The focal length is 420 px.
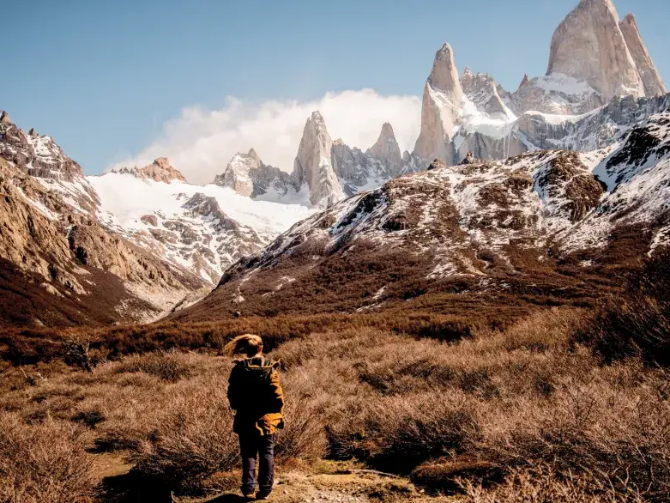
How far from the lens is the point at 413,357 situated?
1175 cm

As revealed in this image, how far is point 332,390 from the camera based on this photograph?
9707mm

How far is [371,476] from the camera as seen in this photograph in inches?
228

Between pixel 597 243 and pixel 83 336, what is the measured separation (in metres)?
58.4

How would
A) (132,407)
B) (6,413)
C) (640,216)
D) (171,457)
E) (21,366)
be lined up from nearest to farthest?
(171,457) < (6,413) < (132,407) < (21,366) < (640,216)

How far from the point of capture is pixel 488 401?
23.0 ft

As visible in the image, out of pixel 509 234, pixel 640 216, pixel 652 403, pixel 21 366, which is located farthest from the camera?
pixel 509 234

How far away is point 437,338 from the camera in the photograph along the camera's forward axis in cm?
1861

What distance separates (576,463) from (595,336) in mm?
6917

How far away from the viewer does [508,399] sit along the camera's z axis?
665 cm

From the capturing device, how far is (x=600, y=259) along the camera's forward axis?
51.1 metres

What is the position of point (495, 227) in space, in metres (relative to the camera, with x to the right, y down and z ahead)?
(26.60, -4.00, 69.21)

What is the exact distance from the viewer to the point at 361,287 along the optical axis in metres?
61.5

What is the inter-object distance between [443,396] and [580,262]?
5438 cm

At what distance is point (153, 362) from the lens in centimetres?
1484

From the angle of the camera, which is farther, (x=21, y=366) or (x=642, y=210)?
(x=642, y=210)

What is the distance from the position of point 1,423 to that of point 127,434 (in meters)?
1.92

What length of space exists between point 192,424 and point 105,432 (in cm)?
321

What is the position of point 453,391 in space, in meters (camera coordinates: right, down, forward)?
(2.07, 2.45, 7.30)

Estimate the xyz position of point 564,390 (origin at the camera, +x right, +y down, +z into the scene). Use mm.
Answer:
(3628, 2187, 6557)

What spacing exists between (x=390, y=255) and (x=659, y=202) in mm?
37157

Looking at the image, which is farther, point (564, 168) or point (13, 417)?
point (564, 168)

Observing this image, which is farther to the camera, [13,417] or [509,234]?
[509,234]
